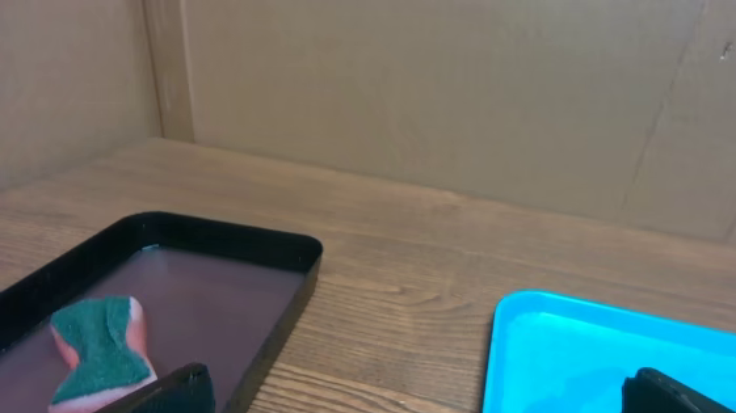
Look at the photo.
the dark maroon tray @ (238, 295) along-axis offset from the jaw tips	0.232 meters.
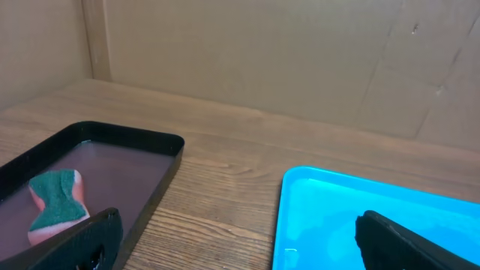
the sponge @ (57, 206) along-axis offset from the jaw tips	0.126 meters.
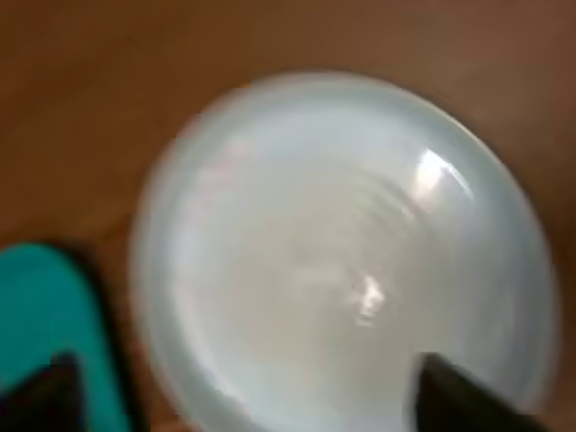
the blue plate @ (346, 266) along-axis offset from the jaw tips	0.134 meters.
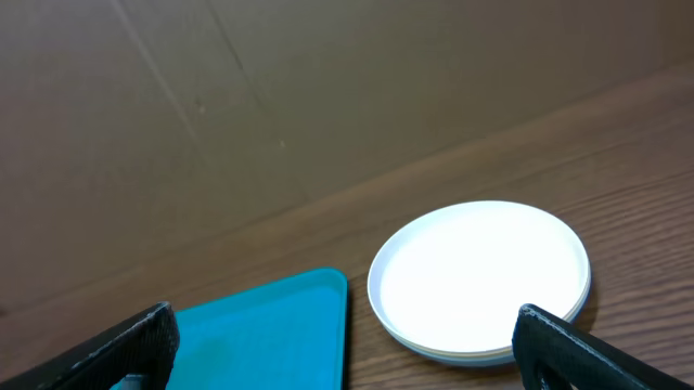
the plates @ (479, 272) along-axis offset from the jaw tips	0.201 meters.
